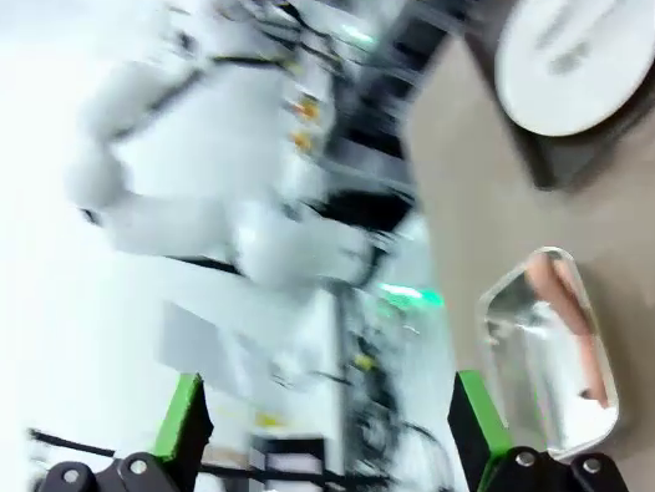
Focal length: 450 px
I wonder if the pan at pixel 553,348 is further away from the camera than the spot at pixel 453,260. Answer yes or no.
No.
I wonder if the spot at pixel 624,414 is further away from the camera than the spot at pixel 87,402. Answer yes or no.
No.
I wonder if the spot at pixel 141,335 is further away from the camera than the spot at pixel 80,0. Answer yes or no.
No.
I wonder if the spot at pixel 532,182 is further away from the camera than the spot at pixel 145,13. Answer yes or no.
No.
How far does the spot at pixel 87,402 sit from the pan at pixel 553,348? Measure in meters. Just the number.
2.3
What distance is there between the spot at pixel 80,0 and the spot at pixel 453,260? Measure in meters. Just the number.
4.1
